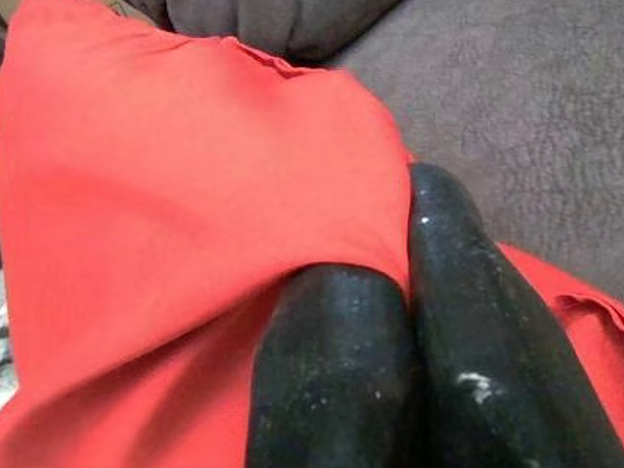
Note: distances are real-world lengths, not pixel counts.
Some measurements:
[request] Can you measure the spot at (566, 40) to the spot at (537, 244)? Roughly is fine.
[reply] Roughly 3 inches.
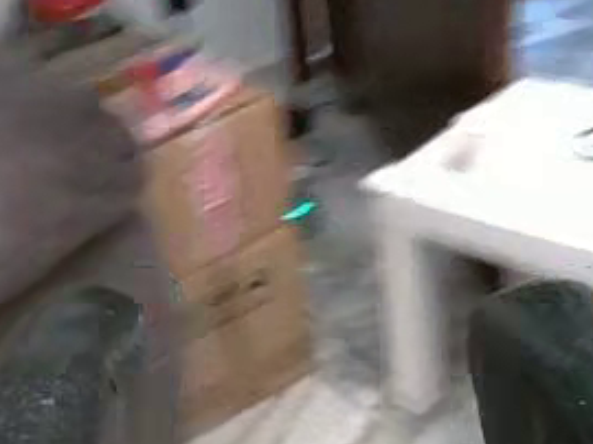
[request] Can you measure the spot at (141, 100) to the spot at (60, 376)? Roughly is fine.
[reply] Roughly 37 inches.
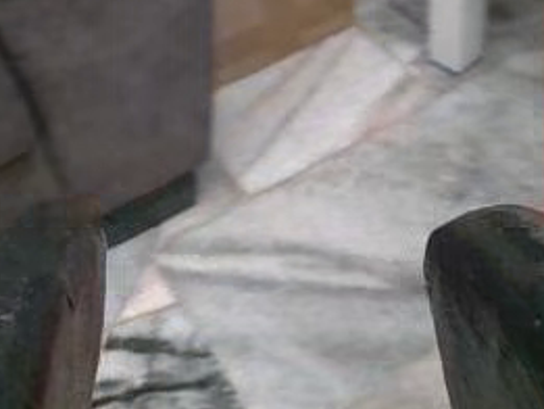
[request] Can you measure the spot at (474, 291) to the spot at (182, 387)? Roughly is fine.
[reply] Roughly 31 inches.
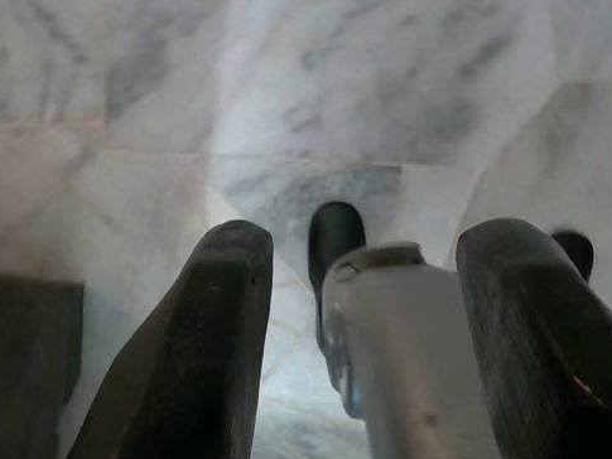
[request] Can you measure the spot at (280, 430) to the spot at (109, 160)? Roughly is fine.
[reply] Roughly 16 inches.
